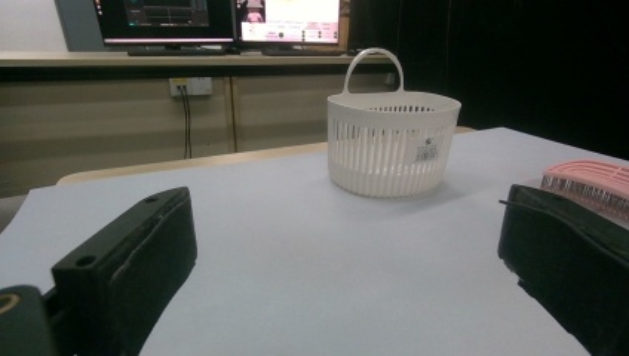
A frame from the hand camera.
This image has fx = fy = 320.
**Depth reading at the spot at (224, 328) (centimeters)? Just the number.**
20.3

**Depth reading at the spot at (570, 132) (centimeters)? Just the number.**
83.3

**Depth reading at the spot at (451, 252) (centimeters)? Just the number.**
28.0

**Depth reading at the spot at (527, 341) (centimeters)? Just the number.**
19.9

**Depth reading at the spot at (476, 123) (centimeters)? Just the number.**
110.9

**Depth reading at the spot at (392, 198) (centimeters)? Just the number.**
37.0

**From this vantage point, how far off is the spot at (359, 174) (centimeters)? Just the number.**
36.5

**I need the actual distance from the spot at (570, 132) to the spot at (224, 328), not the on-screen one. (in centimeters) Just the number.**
98.3

